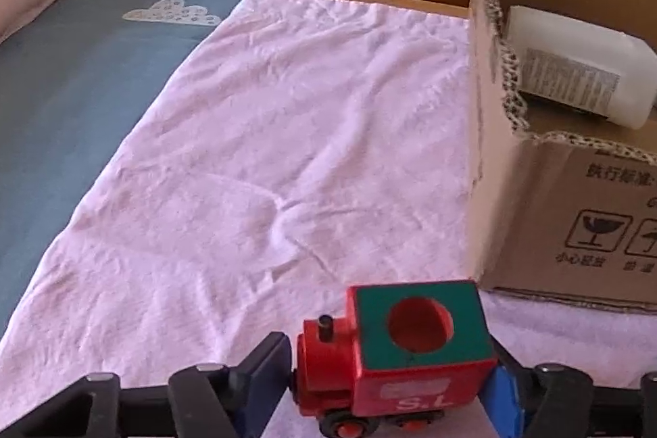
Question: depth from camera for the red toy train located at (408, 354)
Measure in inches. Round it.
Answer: I'd estimate 5 inches.

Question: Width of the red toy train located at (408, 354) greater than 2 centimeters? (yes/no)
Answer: yes

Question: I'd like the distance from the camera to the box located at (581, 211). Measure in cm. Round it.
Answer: It's 15 centimeters away.

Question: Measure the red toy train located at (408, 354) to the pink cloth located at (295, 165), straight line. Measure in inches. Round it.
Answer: Roughly 5 inches.

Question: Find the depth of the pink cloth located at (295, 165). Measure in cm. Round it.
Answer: It's roughly 23 centimeters from the lens.

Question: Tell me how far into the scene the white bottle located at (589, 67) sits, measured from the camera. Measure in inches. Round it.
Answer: Around 9 inches.

